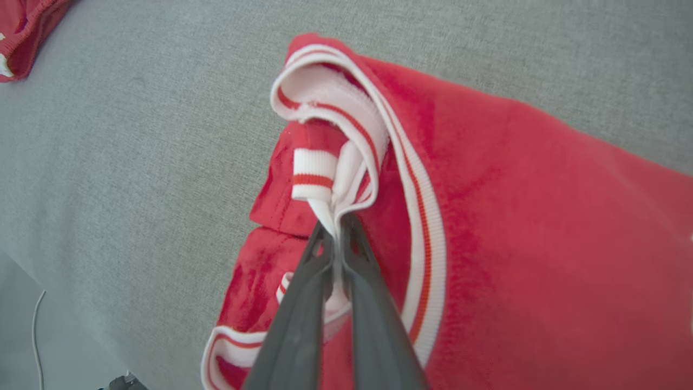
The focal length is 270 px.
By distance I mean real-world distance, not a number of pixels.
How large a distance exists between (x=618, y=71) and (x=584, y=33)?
26 mm

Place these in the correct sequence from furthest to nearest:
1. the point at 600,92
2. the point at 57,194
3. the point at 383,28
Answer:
1. the point at 57,194
2. the point at 383,28
3. the point at 600,92

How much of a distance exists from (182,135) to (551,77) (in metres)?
0.229

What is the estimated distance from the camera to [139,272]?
0.190 m

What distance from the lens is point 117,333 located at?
19.2cm

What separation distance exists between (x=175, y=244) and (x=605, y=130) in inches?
9.90

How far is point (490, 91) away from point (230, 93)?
162 millimetres

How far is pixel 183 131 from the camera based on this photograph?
0.625 feet

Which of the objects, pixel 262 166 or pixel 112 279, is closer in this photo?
pixel 262 166

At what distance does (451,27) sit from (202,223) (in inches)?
7.60

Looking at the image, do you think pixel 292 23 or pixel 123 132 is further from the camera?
pixel 123 132

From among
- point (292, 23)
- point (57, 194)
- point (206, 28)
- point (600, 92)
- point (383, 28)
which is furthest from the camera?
point (57, 194)

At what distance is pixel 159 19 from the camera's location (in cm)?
22.6

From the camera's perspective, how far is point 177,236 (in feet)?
0.597

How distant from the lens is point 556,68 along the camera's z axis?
12.8 cm

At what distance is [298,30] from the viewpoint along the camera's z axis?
0.580ft

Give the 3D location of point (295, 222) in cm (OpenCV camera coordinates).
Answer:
(-2.7, 0.4, 13.9)

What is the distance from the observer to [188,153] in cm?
18.6

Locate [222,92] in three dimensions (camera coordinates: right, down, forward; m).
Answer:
(-0.088, -0.086, 0.185)

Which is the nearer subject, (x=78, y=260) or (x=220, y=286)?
(x=220, y=286)

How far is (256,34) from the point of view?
187 mm

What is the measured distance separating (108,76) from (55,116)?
83 mm

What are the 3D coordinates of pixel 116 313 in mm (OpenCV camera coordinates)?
(-173, 74, 193)
